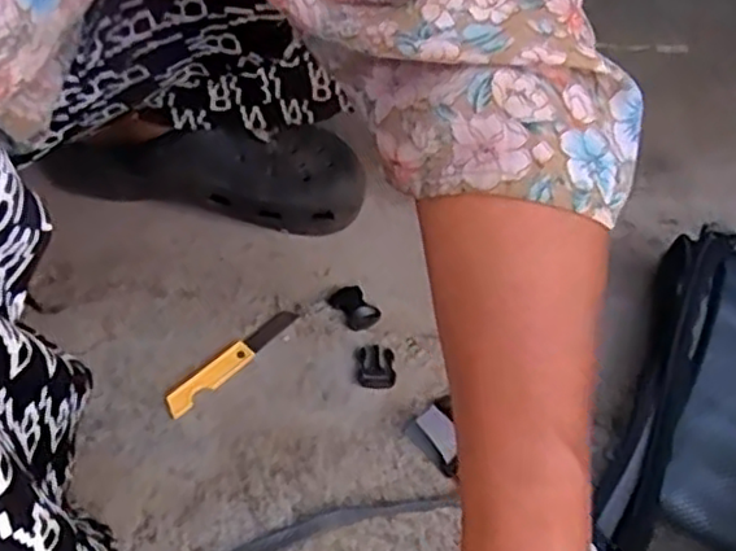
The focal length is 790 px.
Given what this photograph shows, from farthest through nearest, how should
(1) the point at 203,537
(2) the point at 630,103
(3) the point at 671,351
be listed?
(3) the point at 671,351 → (1) the point at 203,537 → (2) the point at 630,103

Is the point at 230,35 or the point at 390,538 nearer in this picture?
the point at 230,35

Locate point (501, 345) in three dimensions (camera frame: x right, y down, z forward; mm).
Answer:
(45, 23, 264)

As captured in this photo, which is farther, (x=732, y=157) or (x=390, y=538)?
(x=732, y=157)

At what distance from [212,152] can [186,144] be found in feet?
0.08

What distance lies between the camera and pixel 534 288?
10.35 inches

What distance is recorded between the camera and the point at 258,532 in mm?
476

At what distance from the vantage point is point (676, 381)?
0.51 m

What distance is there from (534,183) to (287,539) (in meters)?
0.30

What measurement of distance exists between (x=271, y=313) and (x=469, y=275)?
1.065 feet

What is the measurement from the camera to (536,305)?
262 mm

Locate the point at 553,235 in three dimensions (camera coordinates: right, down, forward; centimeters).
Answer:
(6.2, -1.4, 26.6)

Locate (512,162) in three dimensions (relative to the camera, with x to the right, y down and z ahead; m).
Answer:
(0.049, -0.039, 0.270)

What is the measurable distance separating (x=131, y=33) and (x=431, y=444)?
306 mm

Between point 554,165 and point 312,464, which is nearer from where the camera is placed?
point 554,165

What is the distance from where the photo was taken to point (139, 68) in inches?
17.37

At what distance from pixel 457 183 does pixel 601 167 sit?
5.0cm

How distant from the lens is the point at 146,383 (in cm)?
54.1

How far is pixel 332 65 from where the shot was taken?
0.32 meters

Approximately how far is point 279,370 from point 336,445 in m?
0.07

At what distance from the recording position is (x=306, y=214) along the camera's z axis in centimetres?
61.2

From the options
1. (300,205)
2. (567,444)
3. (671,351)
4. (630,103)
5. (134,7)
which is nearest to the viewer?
(567,444)

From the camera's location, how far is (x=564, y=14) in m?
0.27
